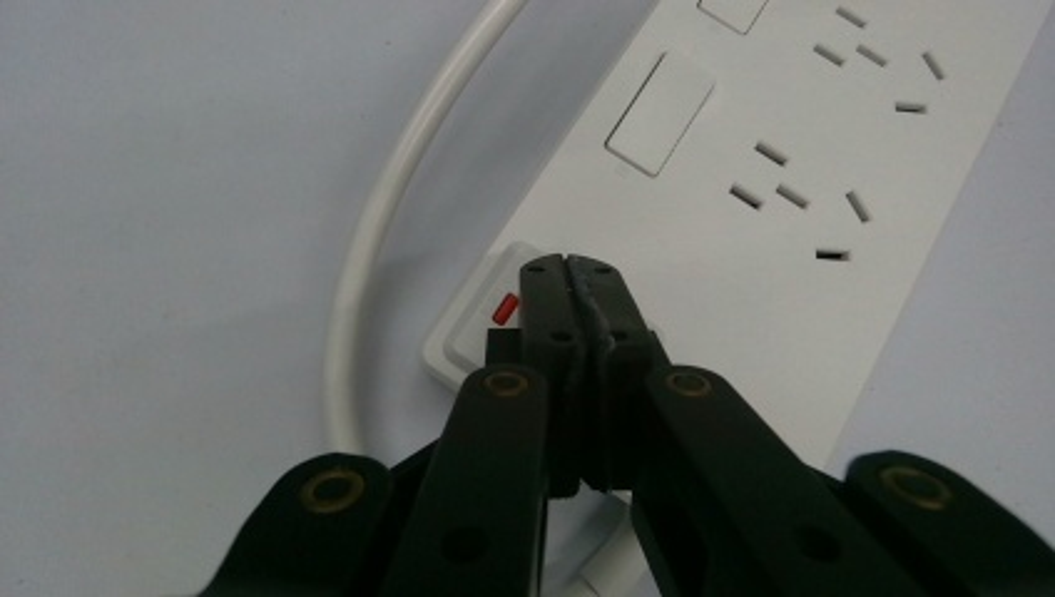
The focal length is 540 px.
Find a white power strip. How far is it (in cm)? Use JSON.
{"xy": [752, 177], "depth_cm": 12.3}
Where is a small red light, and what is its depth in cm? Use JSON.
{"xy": [506, 307], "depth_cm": 10.8}
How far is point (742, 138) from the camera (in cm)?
12.4
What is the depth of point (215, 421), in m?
0.126
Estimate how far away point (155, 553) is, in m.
0.120
